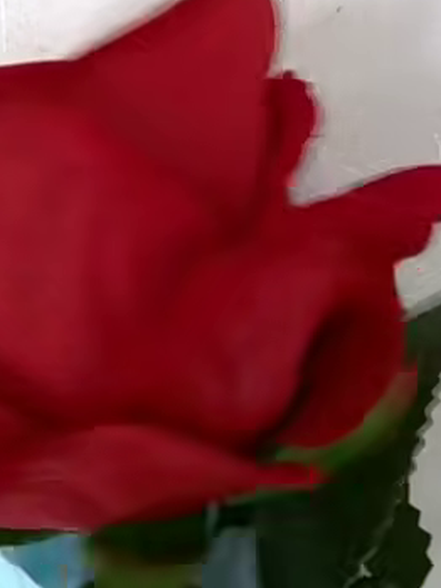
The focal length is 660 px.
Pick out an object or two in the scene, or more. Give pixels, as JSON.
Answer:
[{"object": "red flower", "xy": [111, 285]}]

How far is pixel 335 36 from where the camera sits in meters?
0.11

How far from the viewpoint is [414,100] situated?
0.11m

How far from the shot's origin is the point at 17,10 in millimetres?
117

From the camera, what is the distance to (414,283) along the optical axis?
0.12 m
